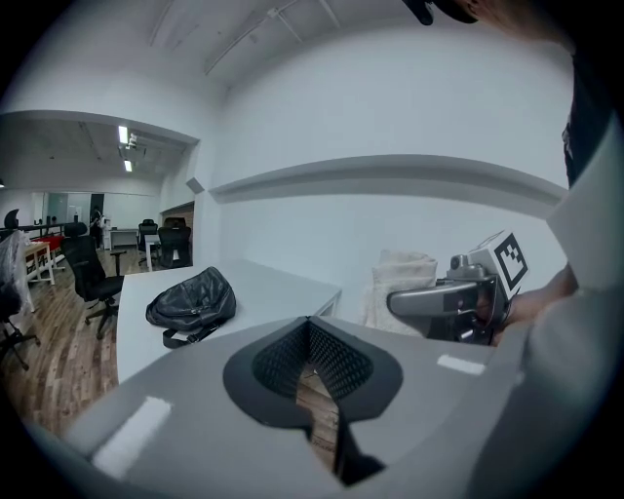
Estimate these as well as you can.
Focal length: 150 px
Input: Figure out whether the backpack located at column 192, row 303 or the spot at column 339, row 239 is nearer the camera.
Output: the backpack located at column 192, row 303
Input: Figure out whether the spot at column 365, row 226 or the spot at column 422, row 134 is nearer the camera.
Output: the spot at column 422, row 134
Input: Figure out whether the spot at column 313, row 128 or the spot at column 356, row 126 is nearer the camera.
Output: the spot at column 356, row 126
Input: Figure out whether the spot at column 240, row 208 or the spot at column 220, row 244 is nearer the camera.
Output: the spot at column 240, row 208
